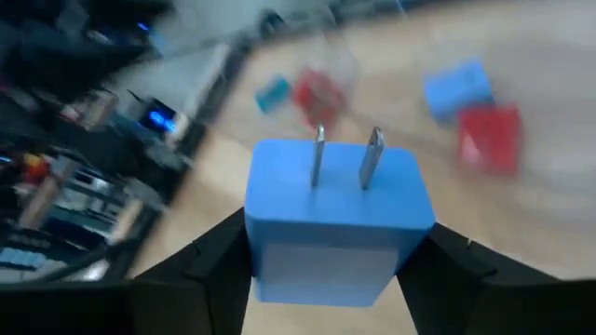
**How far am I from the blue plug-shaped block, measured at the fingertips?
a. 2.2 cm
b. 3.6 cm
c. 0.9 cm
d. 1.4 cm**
b. 3.6 cm

